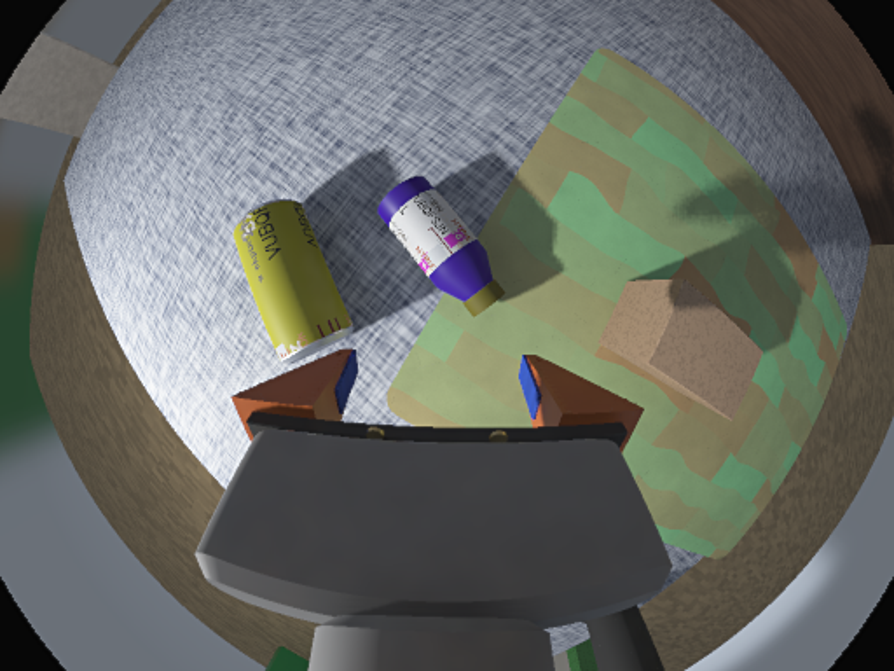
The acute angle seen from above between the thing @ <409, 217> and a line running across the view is 52 deg.
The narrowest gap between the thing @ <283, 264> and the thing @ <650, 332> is 20.1 cm.
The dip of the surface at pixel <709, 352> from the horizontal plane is 0 deg.
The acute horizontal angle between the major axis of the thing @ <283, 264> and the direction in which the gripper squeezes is 63 deg.
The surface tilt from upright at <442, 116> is 90 deg.
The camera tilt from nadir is 9 deg.
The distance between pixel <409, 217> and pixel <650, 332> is 17.9 cm.
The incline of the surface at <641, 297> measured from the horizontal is 90 deg.
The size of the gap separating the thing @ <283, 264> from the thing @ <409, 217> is 5.5 cm.
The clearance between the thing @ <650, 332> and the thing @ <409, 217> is 9.4 cm.
